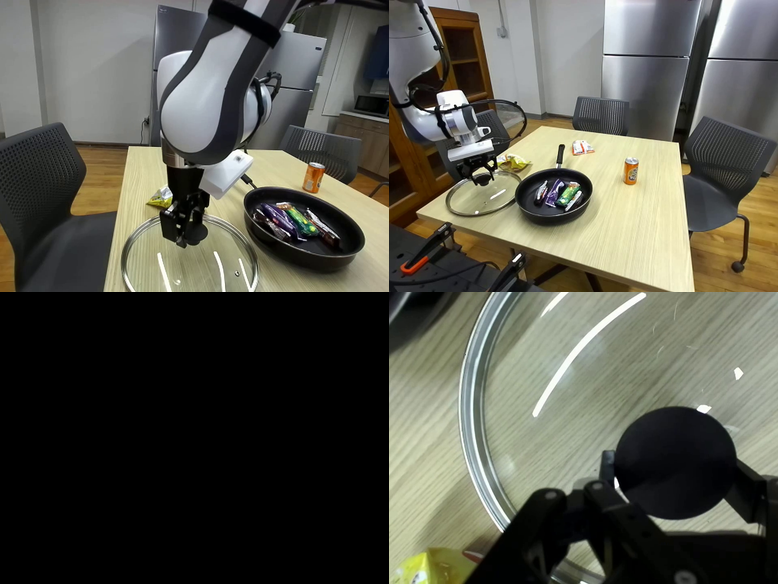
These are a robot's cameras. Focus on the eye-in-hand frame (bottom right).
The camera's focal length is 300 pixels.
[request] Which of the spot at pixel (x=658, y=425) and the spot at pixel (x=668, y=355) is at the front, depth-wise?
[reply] The closer one is the spot at pixel (x=658, y=425).
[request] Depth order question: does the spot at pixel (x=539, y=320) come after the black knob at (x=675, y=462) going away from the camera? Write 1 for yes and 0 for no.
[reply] 1
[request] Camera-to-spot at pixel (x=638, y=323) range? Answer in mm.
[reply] The spot at pixel (x=638, y=323) sits about 186 mm away.
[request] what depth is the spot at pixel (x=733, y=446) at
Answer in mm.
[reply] The depth is 134 mm.
